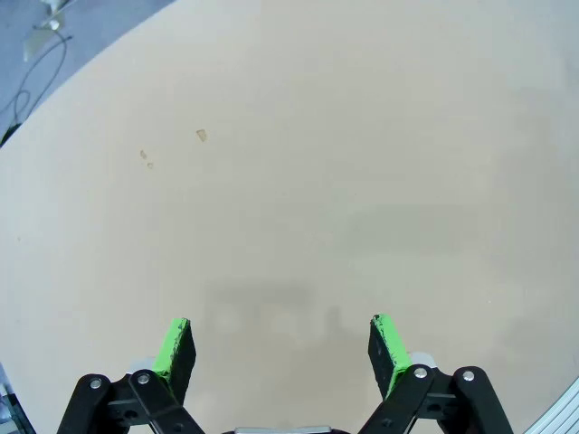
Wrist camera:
Prompt: Which of these two is further from the camera: pixel (182, 164), pixel (479, 413)? Tell me briefly.
Response: Pixel (182, 164).

Prompt: From where this photo was taken, how far away is pixel (222, 351)? Tell me briefly.
Response: Approximately 0.246 meters.

Prompt: Depth estimate for pixel (194, 297), please. Answer in a sentence.
Response: It's 0.256 meters away.

Prompt: Along the viewing direction, how far away is pixel (297, 89)? Tell me briefly.
Response: Close to 0.276 meters.

Prompt: Depth of pixel (41, 176) from the viewer? Answer in a sentence.
Response: That's 0.293 meters.

